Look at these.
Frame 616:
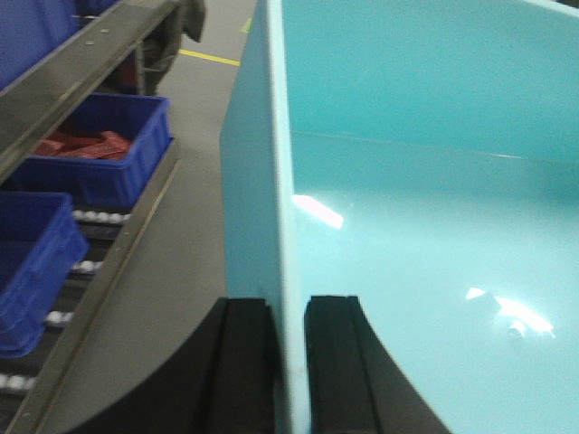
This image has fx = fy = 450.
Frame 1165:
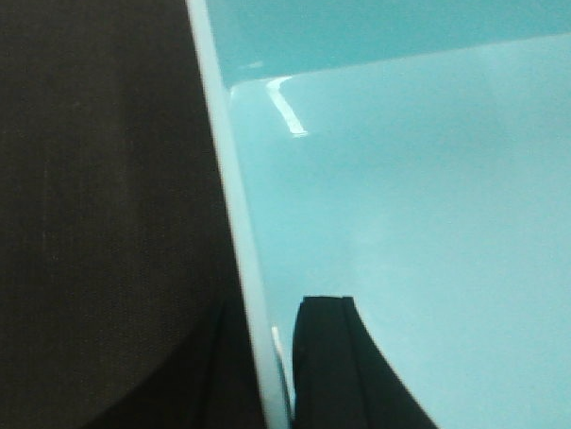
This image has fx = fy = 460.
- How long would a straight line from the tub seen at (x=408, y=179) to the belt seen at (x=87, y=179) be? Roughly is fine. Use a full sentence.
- The 3D distance between the tub seen at (x=408, y=179) and the belt seen at (x=87, y=179) comes to 18 centimetres.
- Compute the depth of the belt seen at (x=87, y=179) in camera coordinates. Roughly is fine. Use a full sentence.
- The belt seen at (x=87, y=179) is at a depth of 27 centimetres.
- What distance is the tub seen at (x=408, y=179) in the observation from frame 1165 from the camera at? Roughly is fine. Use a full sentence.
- From where the picture was taken, the tub seen at (x=408, y=179) in the observation from frame 1165 is about 21 centimetres away.
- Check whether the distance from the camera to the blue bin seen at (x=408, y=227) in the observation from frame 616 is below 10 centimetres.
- No.
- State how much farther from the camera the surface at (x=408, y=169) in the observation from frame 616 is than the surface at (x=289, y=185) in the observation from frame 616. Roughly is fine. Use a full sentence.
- From the viewpoint, the surface at (x=408, y=169) in the observation from frame 616 is farther than the surface at (x=289, y=185) in the observation from frame 616 by approximately 13 centimetres.
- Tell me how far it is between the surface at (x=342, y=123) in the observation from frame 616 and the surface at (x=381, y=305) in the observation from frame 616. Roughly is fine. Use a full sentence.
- The distance separating the surface at (x=342, y=123) in the observation from frame 616 and the surface at (x=381, y=305) in the observation from frame 616 is roughly 9 centimetres.
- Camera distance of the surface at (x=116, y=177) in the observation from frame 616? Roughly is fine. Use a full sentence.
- The camera is separated from the surface at (x=116, y=177) in the observation from frame 616 by 115 centimetres.
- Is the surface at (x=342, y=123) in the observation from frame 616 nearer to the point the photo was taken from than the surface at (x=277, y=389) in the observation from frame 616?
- No.
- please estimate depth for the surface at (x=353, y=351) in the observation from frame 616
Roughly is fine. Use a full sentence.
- The depth of the surface at (x=353, y=351) in the observation from frame 616 is 9 centimetres.
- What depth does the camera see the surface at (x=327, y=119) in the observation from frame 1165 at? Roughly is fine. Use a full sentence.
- The camera is separated from the surface at (x=327, y=119) in the observation from frame 1165 by 21 centimetres.
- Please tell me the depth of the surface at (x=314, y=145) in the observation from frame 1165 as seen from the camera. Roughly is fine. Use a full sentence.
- In camera coordinates, the surface at (x=314, y=145) in the observation from frame 1165 has a depth of 21 centimetres.
